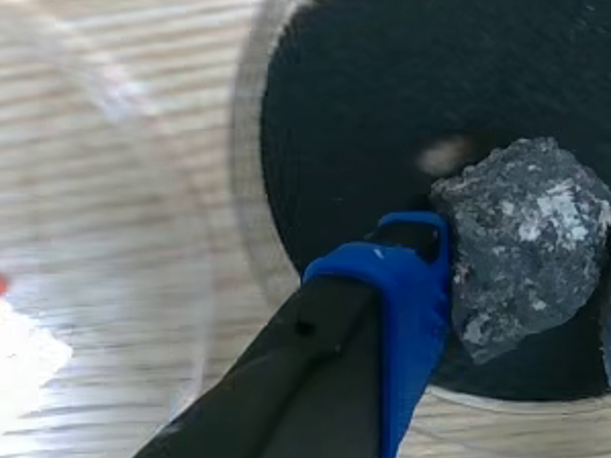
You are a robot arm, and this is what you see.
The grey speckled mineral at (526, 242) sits 13.9 cm from the camera.
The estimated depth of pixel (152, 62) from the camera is 13.2 cm.
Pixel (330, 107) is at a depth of 12.9 cm.
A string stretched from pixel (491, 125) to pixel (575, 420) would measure 5.7 cm.
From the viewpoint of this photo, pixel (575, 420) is 14.1 cm away.
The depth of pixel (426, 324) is 13.7 cm.
